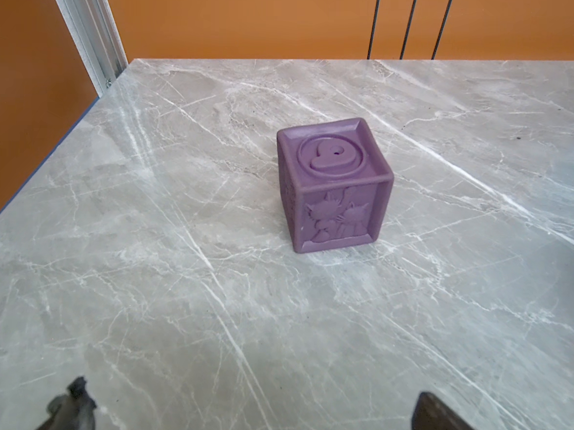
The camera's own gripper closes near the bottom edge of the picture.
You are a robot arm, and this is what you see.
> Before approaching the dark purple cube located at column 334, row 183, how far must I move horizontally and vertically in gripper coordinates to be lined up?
0.042 meters to the right, 0.028 meters up
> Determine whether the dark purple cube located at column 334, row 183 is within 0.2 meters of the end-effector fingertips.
Yes
